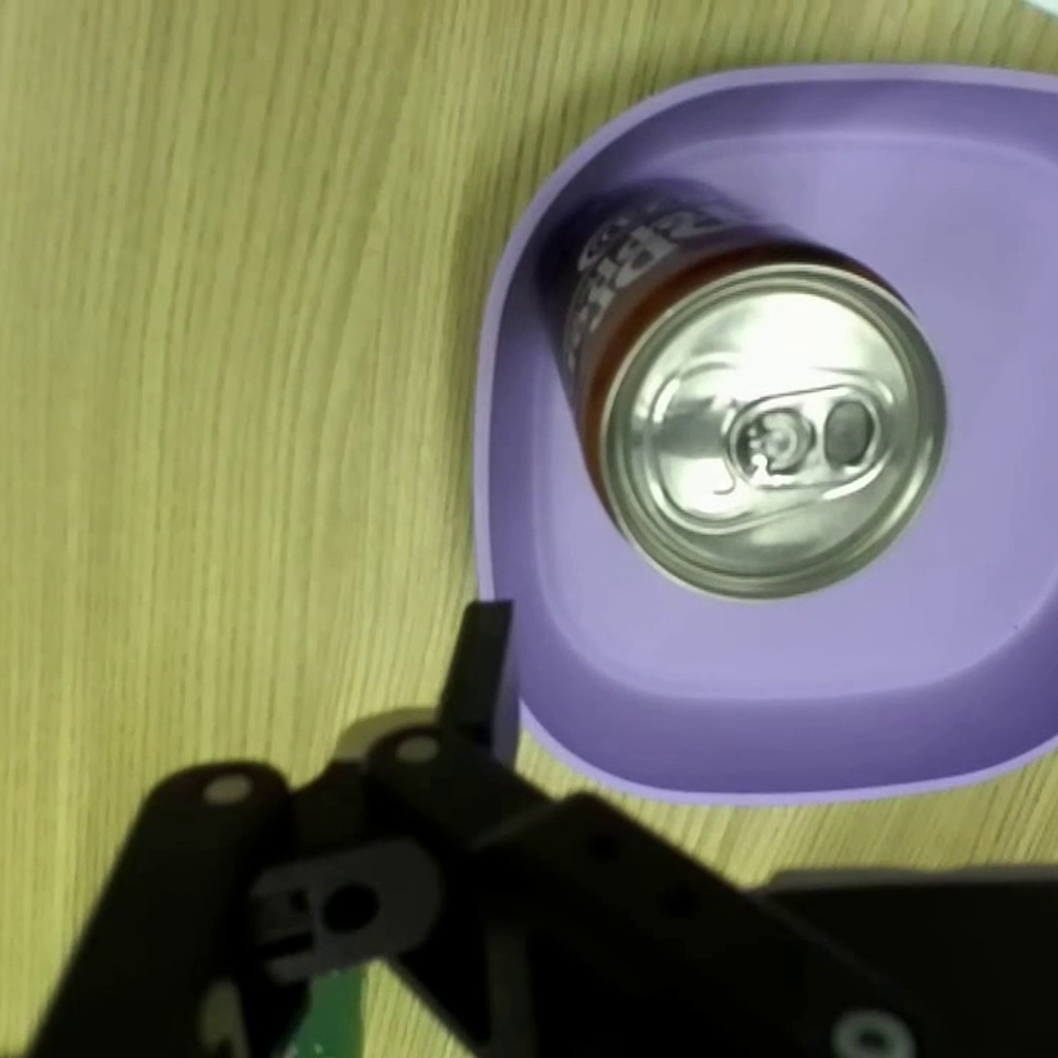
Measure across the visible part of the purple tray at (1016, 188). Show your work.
Actual span ≈ 19.0 cm
Opposite edges: (864, 66), (864, 795)
Apparent span = 795 − 66 = 729 px
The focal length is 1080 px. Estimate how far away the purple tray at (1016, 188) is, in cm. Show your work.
Depth = focal length × actual span / apparent span = 1080 × 19.0 / 729 = 28.1 cm
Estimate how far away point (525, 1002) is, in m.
0.101
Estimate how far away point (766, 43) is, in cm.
24.2
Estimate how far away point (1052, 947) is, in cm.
9.0
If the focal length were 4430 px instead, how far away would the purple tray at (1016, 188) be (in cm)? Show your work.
Depth = focal length × actual span / apparent span = 4430 × 19.0 / 729 = 115.5 cm
